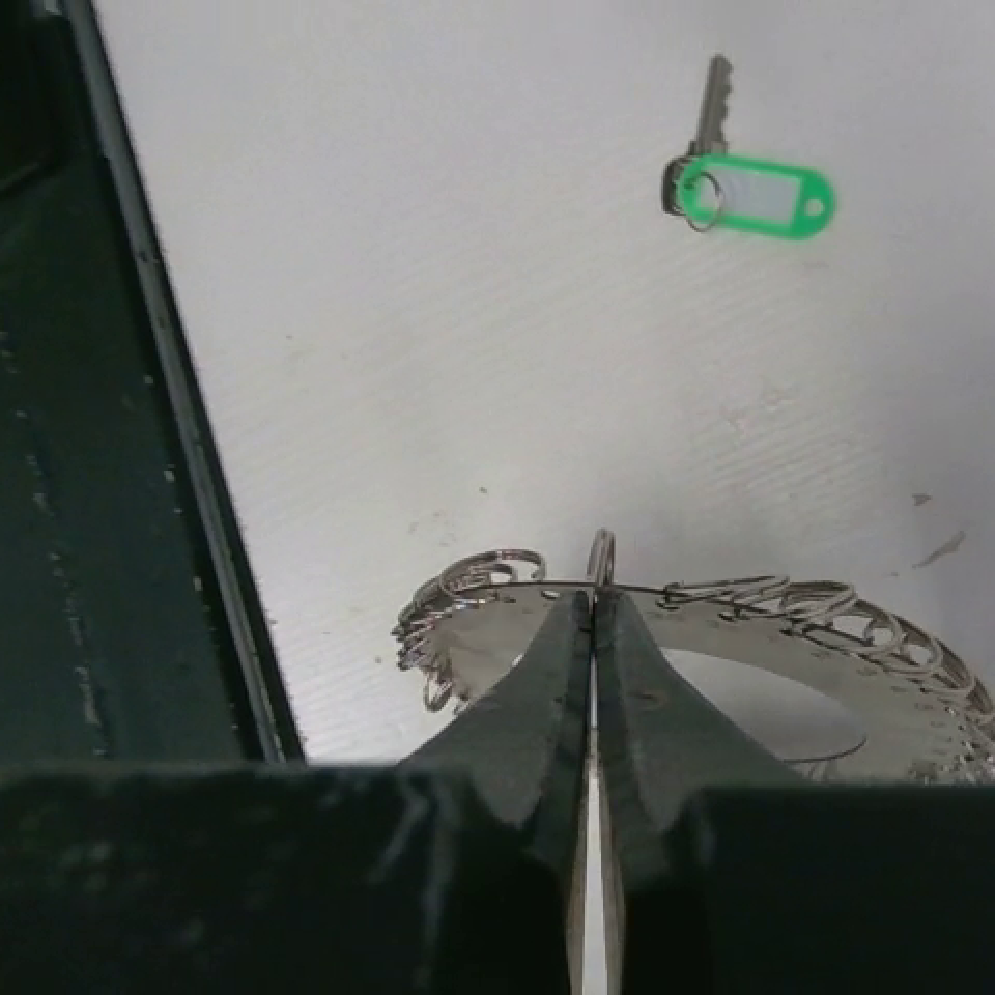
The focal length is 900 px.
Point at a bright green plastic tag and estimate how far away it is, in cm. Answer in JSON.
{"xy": [720, 175], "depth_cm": 28.4}
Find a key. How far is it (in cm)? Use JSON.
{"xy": [714, 108], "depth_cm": 28.5}
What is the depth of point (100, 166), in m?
0.362
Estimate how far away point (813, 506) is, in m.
0.274
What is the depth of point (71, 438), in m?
0.362
